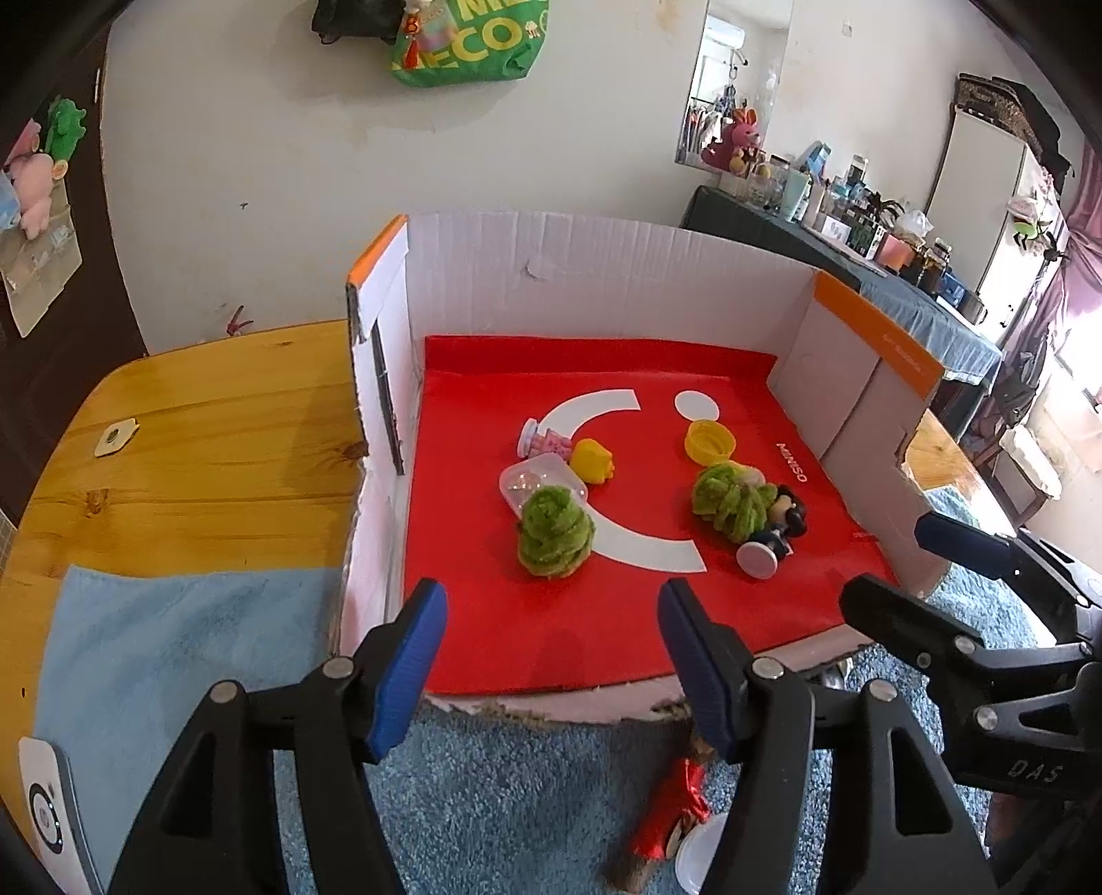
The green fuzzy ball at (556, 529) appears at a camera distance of 157 millimetres.
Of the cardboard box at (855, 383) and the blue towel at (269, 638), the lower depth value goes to the blue towel.
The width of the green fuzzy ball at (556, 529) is 29 millimetres.
